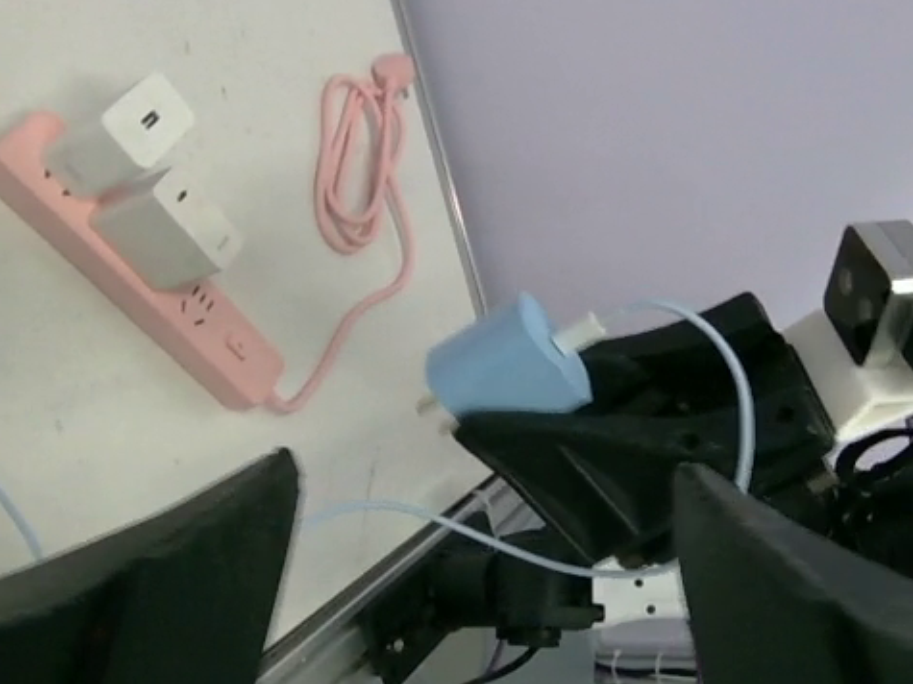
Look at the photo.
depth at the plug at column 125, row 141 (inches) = 14
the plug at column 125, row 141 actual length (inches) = 3
